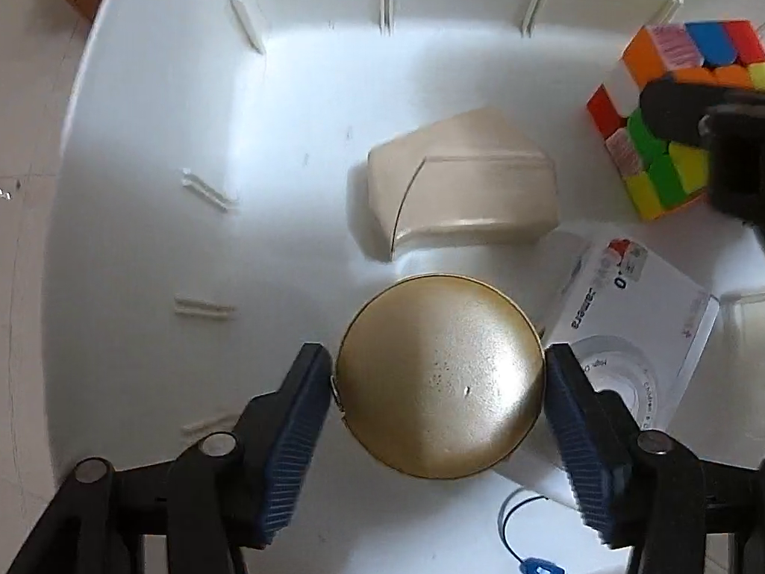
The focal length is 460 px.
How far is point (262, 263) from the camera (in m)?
0.15
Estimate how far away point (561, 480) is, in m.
0.12
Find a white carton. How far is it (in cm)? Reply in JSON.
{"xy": [632, 304], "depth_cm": 13.5}
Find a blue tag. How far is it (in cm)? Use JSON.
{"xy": [543, 569], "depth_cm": 12.9}
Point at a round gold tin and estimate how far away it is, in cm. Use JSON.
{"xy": [440, 384], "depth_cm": 10.1}
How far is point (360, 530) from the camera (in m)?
0.13
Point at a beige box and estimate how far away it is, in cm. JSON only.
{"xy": [469, 179], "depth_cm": 13.4}
